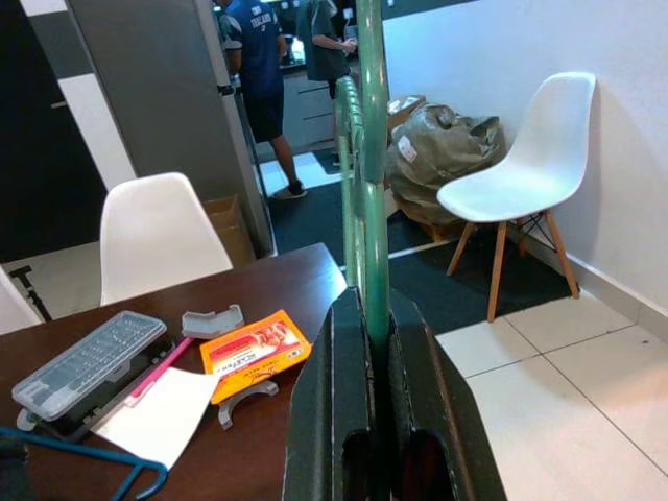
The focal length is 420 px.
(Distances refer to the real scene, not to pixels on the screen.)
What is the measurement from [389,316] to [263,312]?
0.544 metres

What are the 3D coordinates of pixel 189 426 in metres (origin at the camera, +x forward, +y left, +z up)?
(0.440, 0.149, -0.187)

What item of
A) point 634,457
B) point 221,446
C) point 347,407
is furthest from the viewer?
point 634,457

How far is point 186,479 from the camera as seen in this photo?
40.0 centimetres

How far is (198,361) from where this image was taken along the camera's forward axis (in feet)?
1.790

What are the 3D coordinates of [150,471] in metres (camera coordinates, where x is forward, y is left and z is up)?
(0.414, 0.178, -0.219)

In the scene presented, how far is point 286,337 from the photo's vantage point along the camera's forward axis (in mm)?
527

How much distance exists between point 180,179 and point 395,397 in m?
1.244

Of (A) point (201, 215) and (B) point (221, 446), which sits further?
(A) point (201, 215)

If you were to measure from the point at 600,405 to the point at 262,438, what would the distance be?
1.184 meters

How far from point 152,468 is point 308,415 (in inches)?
16.94

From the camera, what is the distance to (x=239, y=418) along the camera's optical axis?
45.0 cm

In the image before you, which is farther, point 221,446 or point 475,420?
point 221,446

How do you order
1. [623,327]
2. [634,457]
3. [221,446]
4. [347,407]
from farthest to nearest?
[623,327], [634,457], [221,446], [347,407]

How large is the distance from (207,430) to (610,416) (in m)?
1.197

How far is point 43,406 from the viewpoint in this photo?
45.8 cm

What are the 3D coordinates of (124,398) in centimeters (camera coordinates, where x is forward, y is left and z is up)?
(50.3, 24.7, -18.0)

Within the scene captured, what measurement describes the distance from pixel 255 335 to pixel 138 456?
0.183m

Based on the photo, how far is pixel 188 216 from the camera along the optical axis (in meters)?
1.200

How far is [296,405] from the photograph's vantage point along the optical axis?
0.072 meters

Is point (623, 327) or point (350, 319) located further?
point (623, 327)

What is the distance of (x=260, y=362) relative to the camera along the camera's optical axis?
0.487m

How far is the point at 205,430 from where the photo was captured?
1.461 ft
